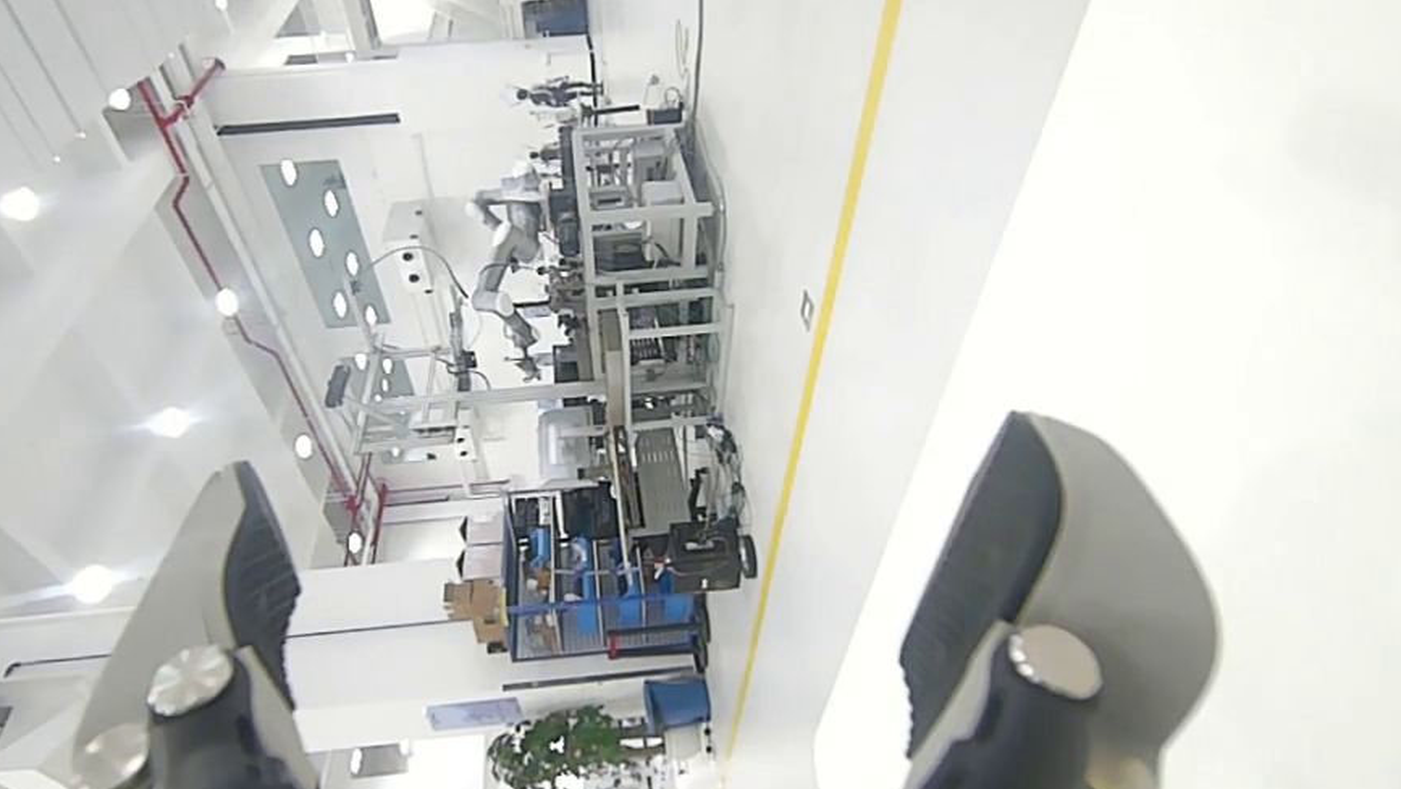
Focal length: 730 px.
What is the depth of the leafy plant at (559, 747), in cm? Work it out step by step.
True size ≈ 111.0 cm
Edge pixels: (497, 780), (614, 719)
Size in the image = sqrt((614 - 497)^2 + (780 - 719)^2) = 132 px
Depth = focal length * true size / size in the image = 730 * 111.0 / 132 = 613.9 cm
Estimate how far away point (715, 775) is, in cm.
571.2
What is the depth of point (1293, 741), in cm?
24.3
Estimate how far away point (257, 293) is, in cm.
613.8
